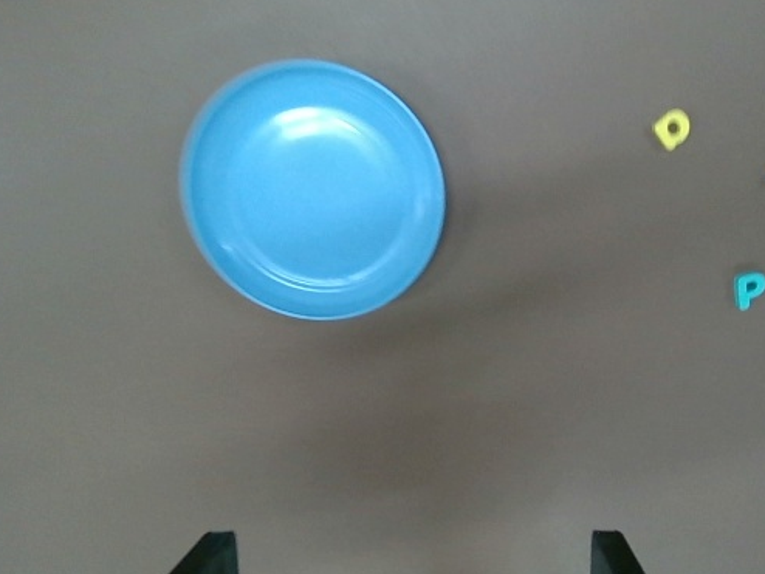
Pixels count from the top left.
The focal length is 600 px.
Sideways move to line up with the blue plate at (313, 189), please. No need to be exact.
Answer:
left by 10 cm
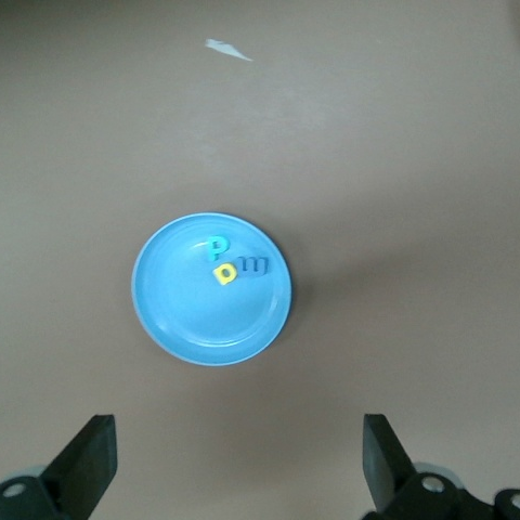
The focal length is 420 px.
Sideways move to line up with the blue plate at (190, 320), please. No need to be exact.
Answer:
left by 9 cm
